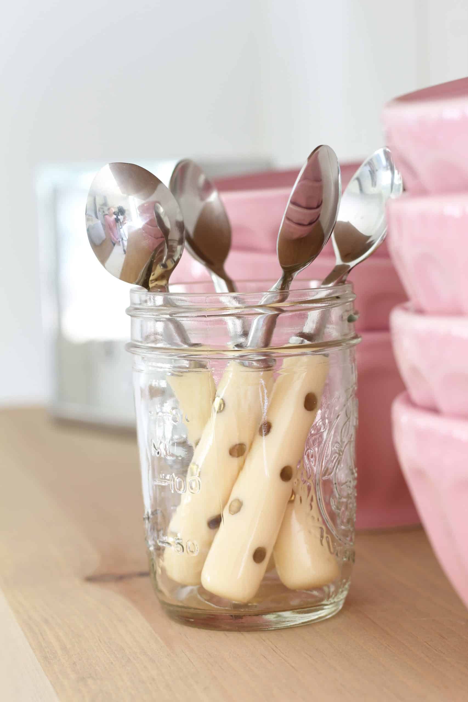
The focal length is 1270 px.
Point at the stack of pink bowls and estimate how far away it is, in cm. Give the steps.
Position in the image: (373, 326)
Edges: (252, 175), (418, 520)
Size in the image = √((418 − 252)² + (520 − 175)²) = 383 px
Real size ≈ 13.7 cm
Distance = focal length × real size / size in the image = 1270 × 13.7 / 383 = 45.4 cm
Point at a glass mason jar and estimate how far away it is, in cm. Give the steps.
Position in the image: (246, 452)
Edges: (240, 283), (257, 626)
Size in the image = √((257 − 240)² + (626 − 283)²) = 343 px
Real size ≈ 10.3 cm
Distance = focal length × real size / size in the image = 1270 × 10.3 / 343 = 38.1 cm
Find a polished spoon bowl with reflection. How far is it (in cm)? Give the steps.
Position in the image: (301, 231)
Edges: (257, 347), (332, 149)
Size in the image = √((332 − 257)² + (347 − 149)²) = 212 px
Real size ≈ 6.3 cm
Distance = focal length × real size / size in the image = 1270 × 6.3 / 212 = 37.7 cm
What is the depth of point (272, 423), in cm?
37.5
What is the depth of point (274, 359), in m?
0.376
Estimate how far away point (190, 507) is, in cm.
38.2
